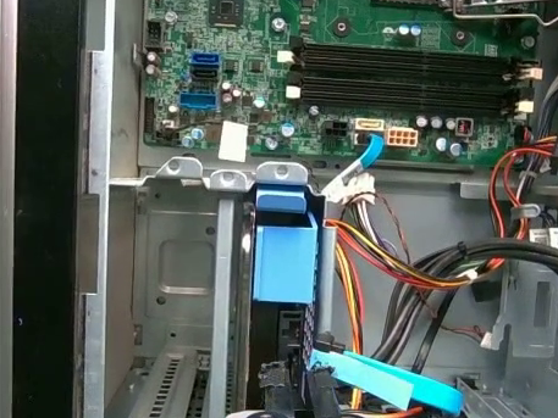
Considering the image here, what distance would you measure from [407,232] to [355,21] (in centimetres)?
13.9

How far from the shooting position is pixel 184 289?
31.9cm

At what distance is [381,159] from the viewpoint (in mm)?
314

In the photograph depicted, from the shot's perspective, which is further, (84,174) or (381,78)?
(381,78)

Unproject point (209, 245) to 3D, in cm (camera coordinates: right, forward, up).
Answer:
(-4.6, 32.0, -2.4)

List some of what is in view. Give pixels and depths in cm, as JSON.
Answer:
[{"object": "disk", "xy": [283, 269], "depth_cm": 16.6}]

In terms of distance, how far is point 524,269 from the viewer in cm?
27.6

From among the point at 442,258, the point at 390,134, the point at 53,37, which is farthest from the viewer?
the point at 390,134

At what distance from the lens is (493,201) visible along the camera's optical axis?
0.302 meters

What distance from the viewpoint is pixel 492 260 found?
0.289 meters

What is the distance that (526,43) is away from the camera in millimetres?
308

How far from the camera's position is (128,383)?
0.883 feet

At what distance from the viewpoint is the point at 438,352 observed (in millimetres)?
334

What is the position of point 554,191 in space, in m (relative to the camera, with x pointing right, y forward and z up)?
(0.155, 0.276, 0.010)

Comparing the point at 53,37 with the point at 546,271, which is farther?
the point at 546,271

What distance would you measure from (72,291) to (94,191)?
0.104ft

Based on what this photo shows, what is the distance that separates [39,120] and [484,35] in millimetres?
273

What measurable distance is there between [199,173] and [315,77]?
160mm
